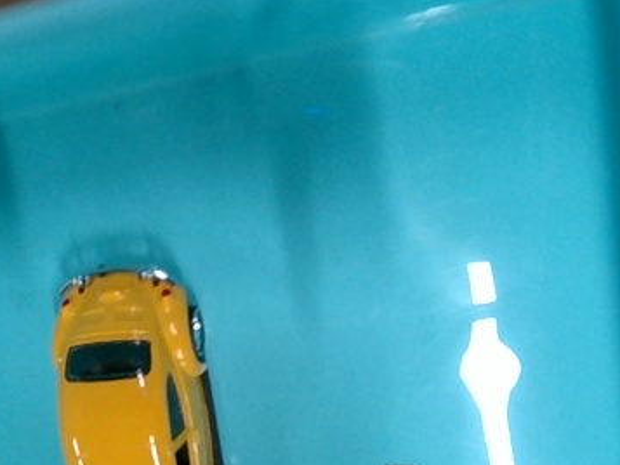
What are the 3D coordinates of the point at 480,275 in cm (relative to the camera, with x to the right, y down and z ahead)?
(5.2, 1.3, 21.6)

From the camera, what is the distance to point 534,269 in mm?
215

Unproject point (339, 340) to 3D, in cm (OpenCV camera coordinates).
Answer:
(0.9, 3.5, 22.2)

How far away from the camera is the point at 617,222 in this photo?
21.1 cm

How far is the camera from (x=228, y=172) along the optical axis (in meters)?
0.209

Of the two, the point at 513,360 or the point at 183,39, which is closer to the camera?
the point at 183,39

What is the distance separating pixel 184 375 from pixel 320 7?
0.369 feet

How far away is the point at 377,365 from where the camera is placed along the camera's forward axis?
223 millimetres

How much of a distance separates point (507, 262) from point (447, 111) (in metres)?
0.051

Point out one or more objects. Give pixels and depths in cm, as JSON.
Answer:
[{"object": "car", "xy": [141, 422], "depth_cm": 18.8}]

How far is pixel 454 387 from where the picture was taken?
22.5 cm

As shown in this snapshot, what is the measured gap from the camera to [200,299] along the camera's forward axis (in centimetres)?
21.9

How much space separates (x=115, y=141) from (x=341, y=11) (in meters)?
0.082

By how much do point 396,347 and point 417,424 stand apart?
28 millimetres

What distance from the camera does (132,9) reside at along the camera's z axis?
118 mm

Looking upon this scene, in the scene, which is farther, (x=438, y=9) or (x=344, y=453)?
(x=344, y=453)

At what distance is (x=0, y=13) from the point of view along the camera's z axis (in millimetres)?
200

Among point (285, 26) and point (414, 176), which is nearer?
point (285, 26)
